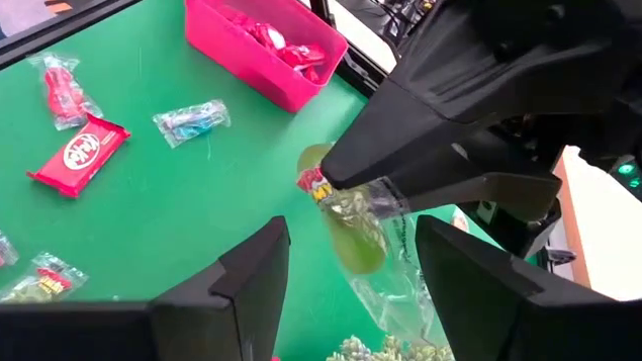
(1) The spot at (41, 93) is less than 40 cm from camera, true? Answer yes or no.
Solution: Yes.
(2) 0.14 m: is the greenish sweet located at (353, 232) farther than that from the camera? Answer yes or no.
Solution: No.
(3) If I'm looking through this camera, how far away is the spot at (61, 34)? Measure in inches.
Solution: Maybe 12.5 in.
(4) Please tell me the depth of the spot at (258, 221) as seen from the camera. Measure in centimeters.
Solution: About 33.7 cm from the camera.
